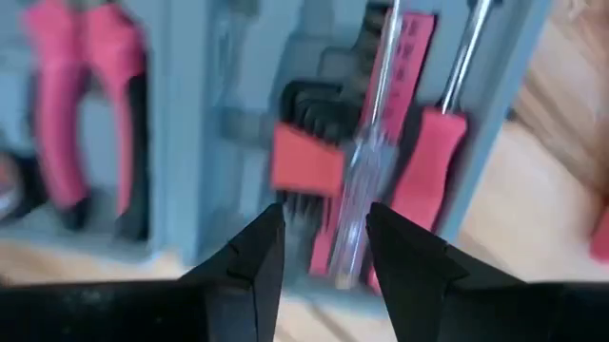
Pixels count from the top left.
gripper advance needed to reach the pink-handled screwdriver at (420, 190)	2.0 cm.
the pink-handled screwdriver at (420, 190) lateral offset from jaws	3.7 cm right.
